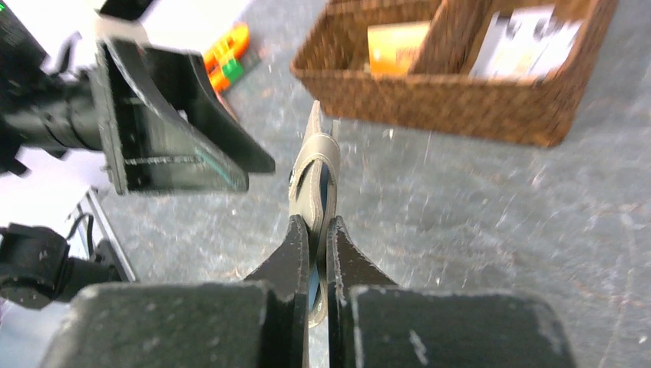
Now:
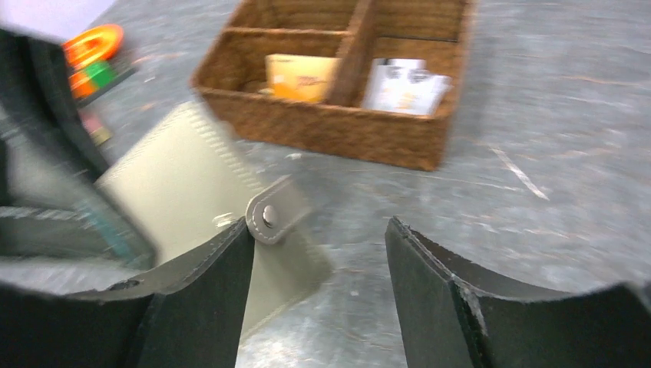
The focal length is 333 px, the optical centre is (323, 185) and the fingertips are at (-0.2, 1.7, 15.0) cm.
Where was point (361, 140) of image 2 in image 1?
[459, 113]
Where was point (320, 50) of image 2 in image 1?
[420, 15]
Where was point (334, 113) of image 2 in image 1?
[424, 84]
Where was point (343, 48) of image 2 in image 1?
[440, 7]
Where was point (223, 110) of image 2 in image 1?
[320, 90]
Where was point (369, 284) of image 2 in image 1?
[456, 273]
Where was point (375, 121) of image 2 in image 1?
[470, 90]
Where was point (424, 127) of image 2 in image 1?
[532, 93]
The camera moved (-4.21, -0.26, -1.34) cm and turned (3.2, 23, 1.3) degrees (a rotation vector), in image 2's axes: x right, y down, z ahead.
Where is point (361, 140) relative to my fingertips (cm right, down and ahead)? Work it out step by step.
Match in image 1: (459, 113)
Lens distortion: small
Without the rotation = (459, 113) rotated by (-3.2, -23, -1.3) degrees = (317, 136)
Shift in x = 317 − 361 = -44 px
Pixels from centre = 317 − 323 = -6 px
Depth = (focal length × move right − pixels from centre × move ahead) / shift = (333 × (-4.21) − (-6) × (-1.34)) / (-44) = (-1401.93 − 8.04) / (-44) = -1409.97 / (-44) = 32.0 cm
Right of the camera = (x − centre x) × depth / focal length = (361 − 323) × 32.0 / 333 = 3.7 cm
Down from the camera = (y − centre y) × depth / focal length = (140 − 185) × 32.0 / 333 = -4.3 cm
Offset = (right, down, depth) − fingertips = (3.7, -4.3, 32.0) − (-0.2, 1.7, 15.0) = (3.9, -6.0, 17.0) cm
Between the fingers? no
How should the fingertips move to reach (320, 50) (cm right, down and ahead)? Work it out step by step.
Match in image 1: (420, 15)
Lens distortion: small
Without the rotation = (420, 15) rotated by (-3.2, -23, -1.3) degrees = (279, 42)
Shift in x = 279 − 320 = -41 px
Pixels from centre = 279 − 323 = -44 px
Depth = (focal length × move right − pixels from centre × move ahead) / shift = (333 × (-4.21) − (-44) × (-1.34)) / (-41) = (-1401.93 − 58.96) / (-41) = -1460.89 / (-41) = 35.6 cm
Right of the camera = (x − centre x) × depth / focal length = (320 − 323) × 35.6 / 333 = -0.3 cm
Down from the camera = (y − centre y) × depth / focal length = (50 − 185) × 35.6 / 333 = -14.4 cm
Offset = (right, down, depth) − fingertips = (-0.3, -14.4, 35.6) − (-0.2, 1.7, 15.0) = (-0.1, -16.1, 20.6) cm
Between the fingers? no
